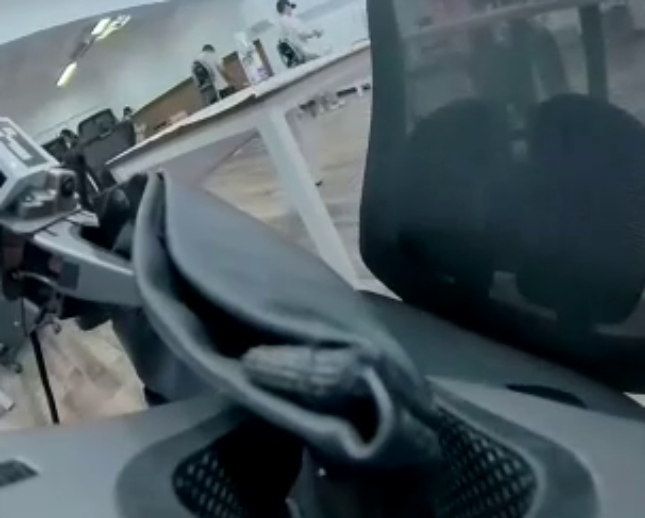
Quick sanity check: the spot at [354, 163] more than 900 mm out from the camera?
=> yes
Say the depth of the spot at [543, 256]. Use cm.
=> 30.0 cm
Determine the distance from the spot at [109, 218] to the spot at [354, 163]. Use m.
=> 2.131 m
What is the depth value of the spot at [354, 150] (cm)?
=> 247.0 cm
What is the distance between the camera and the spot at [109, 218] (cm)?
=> 25.4 cm
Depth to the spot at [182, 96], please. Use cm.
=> 559.8 cm
